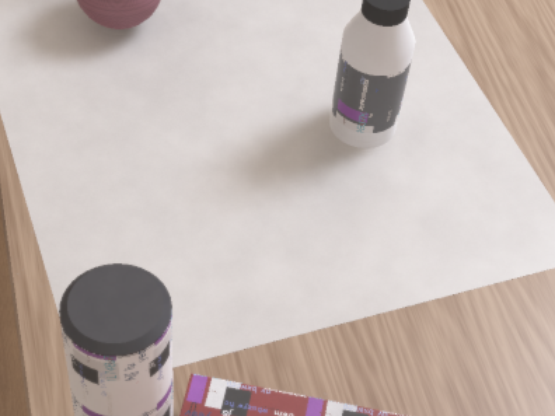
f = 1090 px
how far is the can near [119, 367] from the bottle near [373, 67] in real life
0.300 m.
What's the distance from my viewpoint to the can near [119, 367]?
0.501 m.
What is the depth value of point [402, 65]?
0.718 m.
